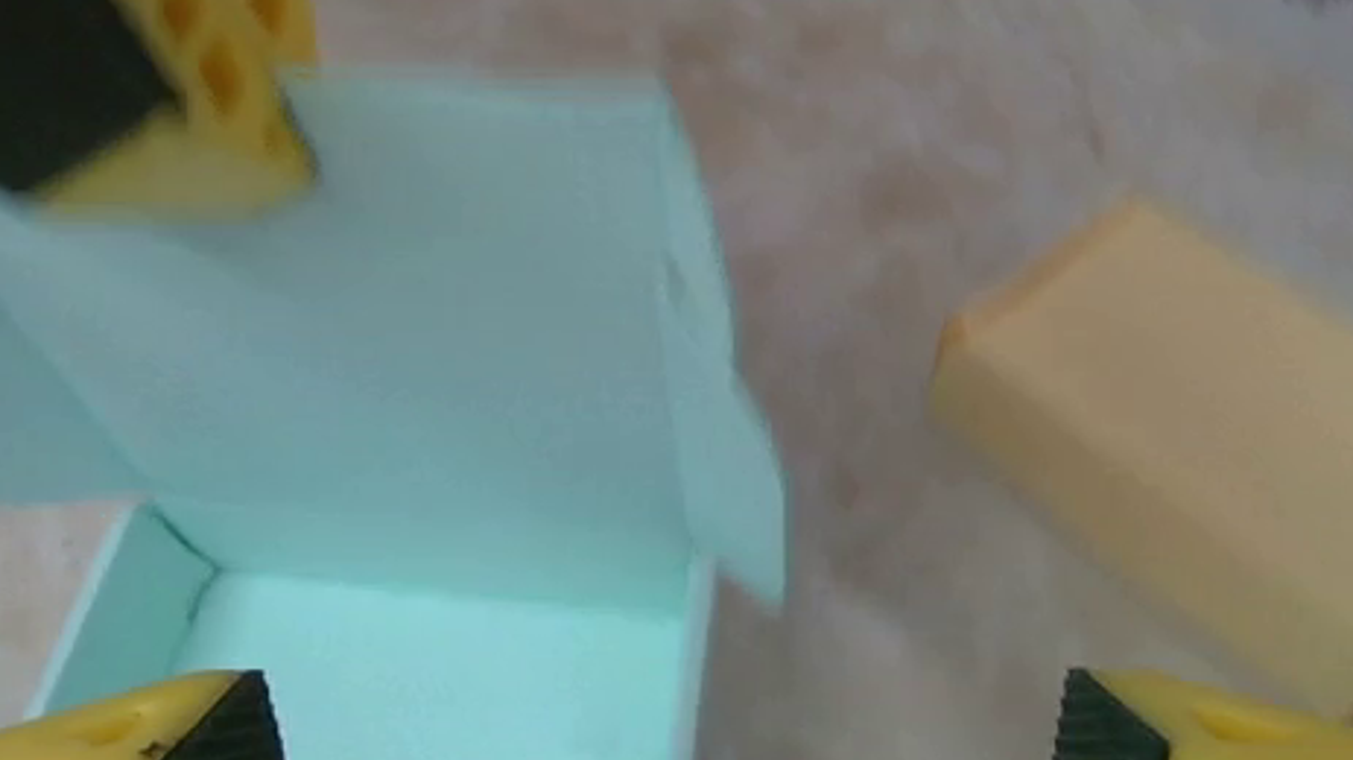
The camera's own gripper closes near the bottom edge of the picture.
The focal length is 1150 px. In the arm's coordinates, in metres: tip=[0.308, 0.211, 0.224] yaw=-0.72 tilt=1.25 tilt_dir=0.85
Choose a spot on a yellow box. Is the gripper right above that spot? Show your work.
Yellow box: pixel (1252, 442)
Spot straight below the gripper: below the picture
Offset right in the picture ~ 0.171 m
Offset up in the picture ~ 0.163 m
Picture right, in the arm's axes = (cos(yaw), sin(yaw)) = (cos(-0.72), sin(-0.72)) = (0.752, -0.659)
Picture up, in the arm's axes = (-sin(yaw), cos(yaw)) = (0.659, 0.752)
Move = offset right * picture right + offset up * picture up = 0.171 * (0.752, -0.659) + 0.163 * (0.659, 0.752) = (0.236, 0.010) m
Target = tip + move = (0.308, 0.211) + (0.236, 0.010) = (0.544, 0.221) m
Distance to move = sqrt(0.236**2 + 0.010**2) = 0.236 m
Lined up (within 0.02 m)? 0.236 >= 0.02, so no
